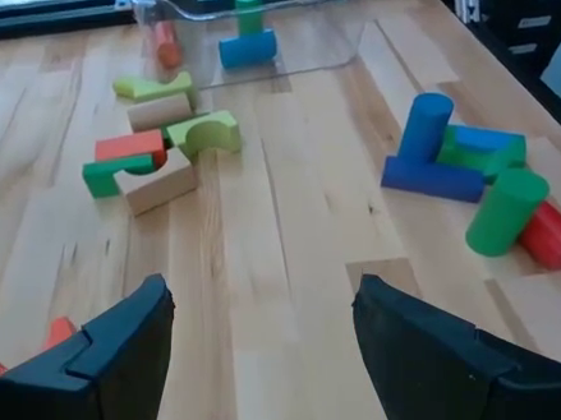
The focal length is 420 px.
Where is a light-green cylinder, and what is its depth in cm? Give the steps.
Location: (514, 197)
Endpoints: (476, 250), (532, 172)
Size in pixels = √((532 - 476)² + (250 - 172)²) = 96 px
Actual size ≈ 6.3 cm
Depth = focal length × actual size / size in pixels = 420 × 6.3 / 96 = 27.6 cm
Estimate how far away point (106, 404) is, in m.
0.061
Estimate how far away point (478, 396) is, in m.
0.061
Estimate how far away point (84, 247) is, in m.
0.336
